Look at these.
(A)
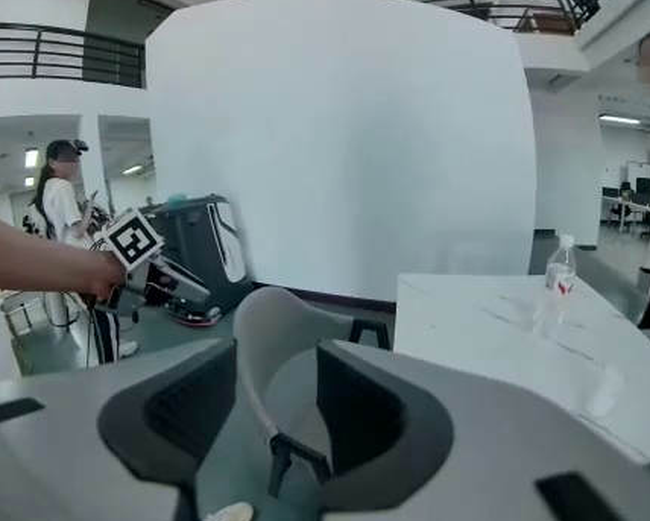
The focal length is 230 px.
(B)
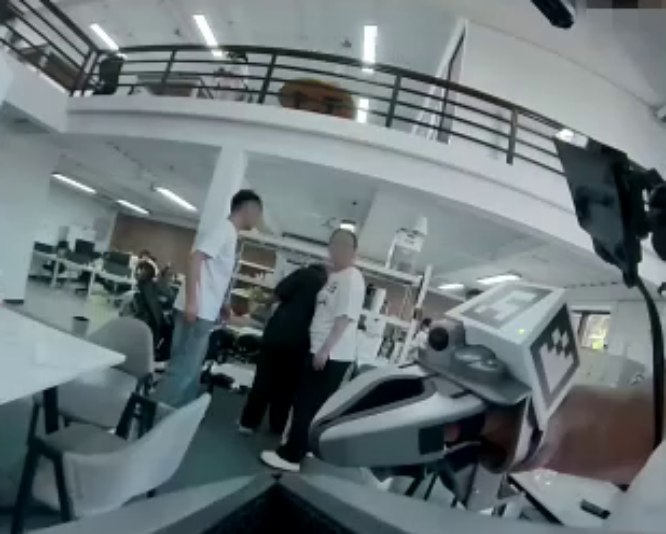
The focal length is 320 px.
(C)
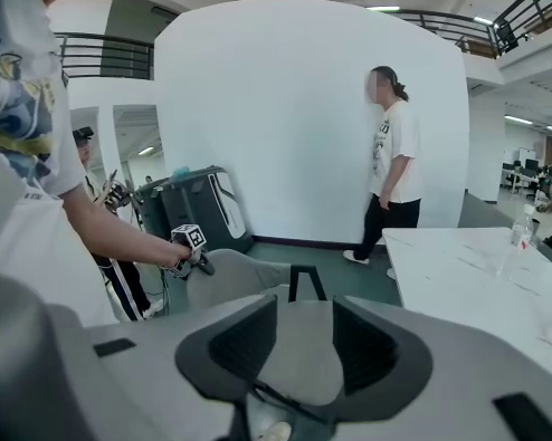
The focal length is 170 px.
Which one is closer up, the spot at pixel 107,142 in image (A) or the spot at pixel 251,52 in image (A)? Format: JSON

{"estimate": "spot at pixel 251,52 in image (A)"}

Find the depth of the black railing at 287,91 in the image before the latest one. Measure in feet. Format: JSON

{"estimate_ft": 12.1}

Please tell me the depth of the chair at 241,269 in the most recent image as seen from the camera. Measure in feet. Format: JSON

{"estimate_ft": 2.3}

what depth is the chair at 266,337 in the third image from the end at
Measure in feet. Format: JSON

{"estimate_ft": 2.2}

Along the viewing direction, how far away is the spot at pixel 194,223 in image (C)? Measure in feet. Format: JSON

{"estimate_ft": 5.2}

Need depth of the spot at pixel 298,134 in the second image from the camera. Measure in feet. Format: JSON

{"estimate_ft": 10.2}

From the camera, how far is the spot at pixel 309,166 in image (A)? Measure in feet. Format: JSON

{"estimate_ft": 5.9}

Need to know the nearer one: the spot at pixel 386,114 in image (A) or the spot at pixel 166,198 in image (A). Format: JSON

{"estimate": "spot at pixel 386,114 in image (A)"}

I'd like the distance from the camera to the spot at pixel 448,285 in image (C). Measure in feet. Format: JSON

{"estimate_ft": 1.0}

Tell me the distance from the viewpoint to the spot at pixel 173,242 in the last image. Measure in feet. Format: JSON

{"estimate_ft": 1.7}

